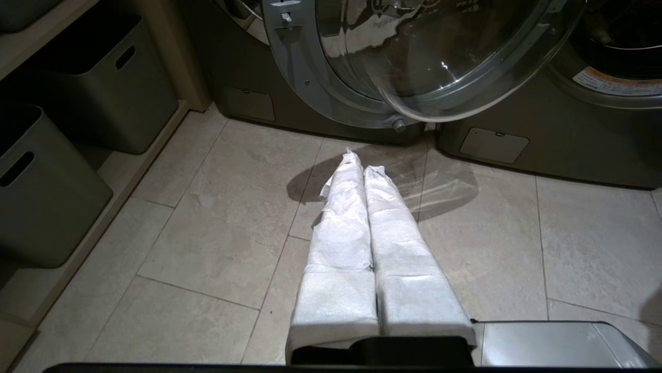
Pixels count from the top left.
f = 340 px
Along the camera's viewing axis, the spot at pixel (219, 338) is 820 mm out.
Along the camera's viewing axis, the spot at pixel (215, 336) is 822 mm out.
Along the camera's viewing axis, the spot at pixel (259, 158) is 1143 mm out.
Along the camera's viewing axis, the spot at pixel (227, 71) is 1039 mm out.
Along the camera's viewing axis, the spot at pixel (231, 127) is 1232 mm out.
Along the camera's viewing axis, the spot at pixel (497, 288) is 875 mm out.
